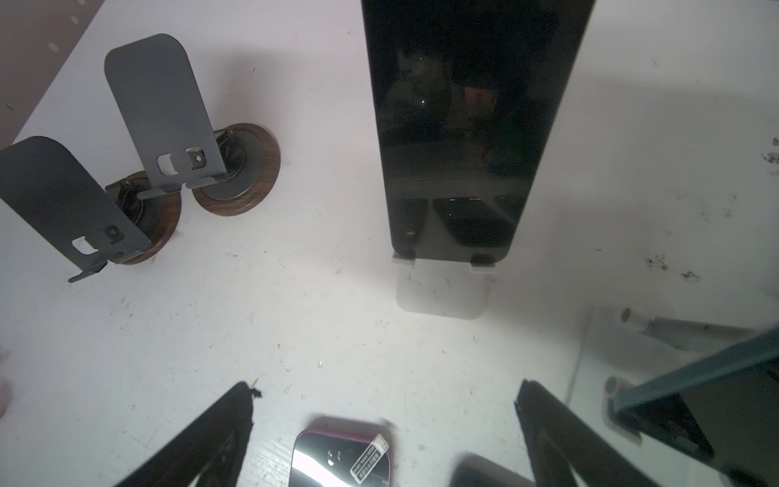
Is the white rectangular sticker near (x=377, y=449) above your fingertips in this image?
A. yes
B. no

B.

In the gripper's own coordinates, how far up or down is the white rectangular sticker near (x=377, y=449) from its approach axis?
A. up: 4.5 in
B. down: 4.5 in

B.

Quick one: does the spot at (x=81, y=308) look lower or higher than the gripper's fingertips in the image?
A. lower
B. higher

B.

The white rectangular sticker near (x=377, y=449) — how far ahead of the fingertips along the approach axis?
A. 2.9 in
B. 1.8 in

B.

